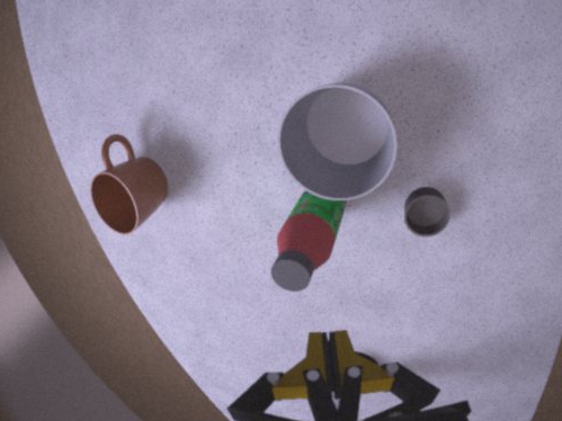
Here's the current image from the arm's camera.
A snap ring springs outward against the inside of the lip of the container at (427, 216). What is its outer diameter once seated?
1.7 in

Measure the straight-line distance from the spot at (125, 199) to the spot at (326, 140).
11.4 in

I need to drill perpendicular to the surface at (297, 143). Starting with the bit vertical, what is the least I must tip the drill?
85 degrees

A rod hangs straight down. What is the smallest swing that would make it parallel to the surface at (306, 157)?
5 degrees

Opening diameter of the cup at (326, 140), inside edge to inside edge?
3.6 in

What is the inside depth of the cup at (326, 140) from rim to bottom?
2.8 in

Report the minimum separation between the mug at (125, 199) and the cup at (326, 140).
7.4 in

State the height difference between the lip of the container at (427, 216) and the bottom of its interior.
0.7 in

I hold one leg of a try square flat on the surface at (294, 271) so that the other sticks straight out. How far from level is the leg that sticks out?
90 degrees

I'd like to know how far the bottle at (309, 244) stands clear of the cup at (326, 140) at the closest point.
0.5 in

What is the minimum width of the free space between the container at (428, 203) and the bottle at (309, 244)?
2.4 in

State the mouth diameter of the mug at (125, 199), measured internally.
3.2 in

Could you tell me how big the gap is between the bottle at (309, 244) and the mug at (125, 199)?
7.0 in

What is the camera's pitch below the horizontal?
57 degrees

